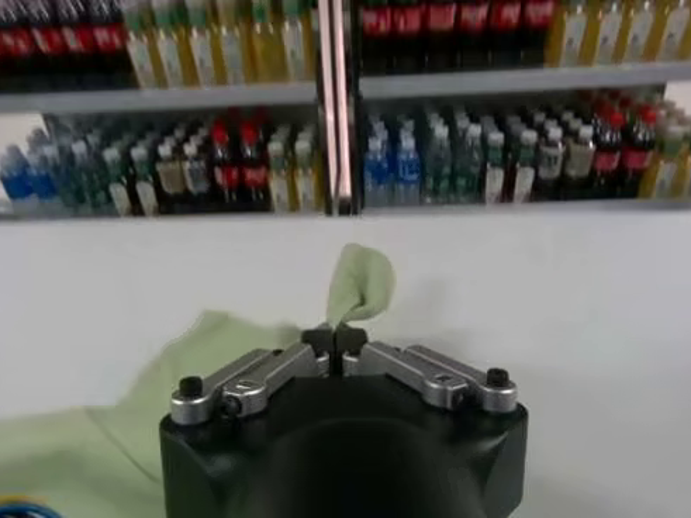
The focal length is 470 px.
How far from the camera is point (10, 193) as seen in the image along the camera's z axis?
49.67 inches

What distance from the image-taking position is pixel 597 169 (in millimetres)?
1196

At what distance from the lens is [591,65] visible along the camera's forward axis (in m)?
1.09

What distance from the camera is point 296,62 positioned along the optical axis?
1.10 meters

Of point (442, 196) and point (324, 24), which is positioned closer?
point (324, 24)

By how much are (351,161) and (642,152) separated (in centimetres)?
74.0

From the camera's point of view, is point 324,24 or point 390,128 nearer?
point 324,24

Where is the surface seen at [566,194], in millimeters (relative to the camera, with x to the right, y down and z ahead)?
(589, -171, 1238)

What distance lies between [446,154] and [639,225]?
87.1 centimetres

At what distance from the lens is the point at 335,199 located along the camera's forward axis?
114.9 cm

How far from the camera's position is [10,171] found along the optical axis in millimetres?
1240

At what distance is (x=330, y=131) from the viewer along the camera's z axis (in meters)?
1.08

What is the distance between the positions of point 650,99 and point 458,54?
0.61m

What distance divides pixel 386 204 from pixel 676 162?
74.6 centimetres

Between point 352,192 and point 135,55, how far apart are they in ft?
1.99

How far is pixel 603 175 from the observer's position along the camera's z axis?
121.5 cm

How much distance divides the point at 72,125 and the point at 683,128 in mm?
1698

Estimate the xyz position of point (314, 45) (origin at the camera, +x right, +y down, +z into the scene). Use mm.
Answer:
(-73, -498, 1089)

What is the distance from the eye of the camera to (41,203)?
1285 millimetres

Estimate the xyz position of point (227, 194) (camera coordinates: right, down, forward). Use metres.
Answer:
(-0.321, -0.173, 1.259)
